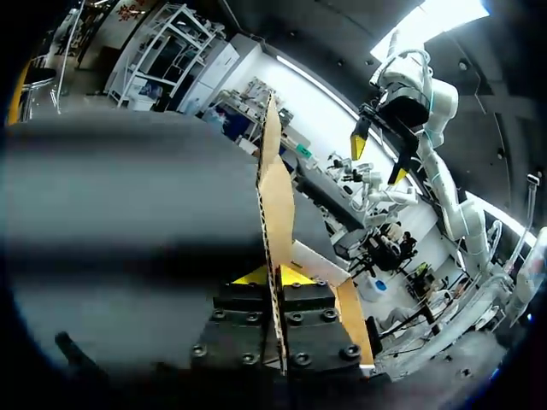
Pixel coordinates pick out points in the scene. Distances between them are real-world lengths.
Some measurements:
Pixel (165, 197) and pixel (256, 49) are 535.2 cm apart.
From where the picture was taken, pixel (246, 169) is about 54.4 cm away.
The straight-line distance between pixel (418, 218) and pixel (246, 169) is 687.6 cm.
The camera sees pixel (208, 296) at a depth of 15.2 cm.
Of pixel (418, 218) and pixel (165, 197), the more distant from the viewpoint is pixel (418, 218).
Between pixel (232, 305) and pixel (208, 296), the distance is 10.3 cm.
